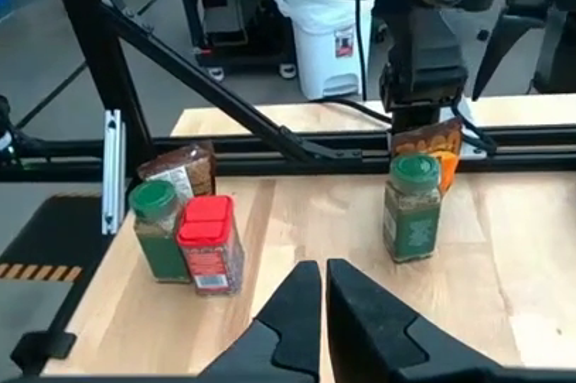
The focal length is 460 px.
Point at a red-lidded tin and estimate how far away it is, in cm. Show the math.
Pixel: (207, 232)
Edge pixels: (200, 197), (219, 293)
Apparent span = sqrt((219 - 200)^2 + (293 - 197)^2) = 98 px
Physical span: about 9.6 cm
Distance = focal length * physical span / apparent span = 460 * 9.6 / 98 = 45.1 cm
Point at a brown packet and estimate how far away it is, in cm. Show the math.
Pixel: (181, 167)
Edge pixels: (172, 150), (186, 201)
Apparent span = sqrt((186 - 172)^2 + (201 - 150)^2) = 53 px
Physical span: about 5.3 cm
Distance = focal length * physical span / apparent span = 460 * 5.3 / 53 = 46.0 cm
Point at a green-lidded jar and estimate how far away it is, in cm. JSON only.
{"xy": [415, 175], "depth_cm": 40.4}
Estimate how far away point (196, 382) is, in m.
0.035
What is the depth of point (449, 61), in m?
0.440
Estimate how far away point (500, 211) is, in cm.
51.0
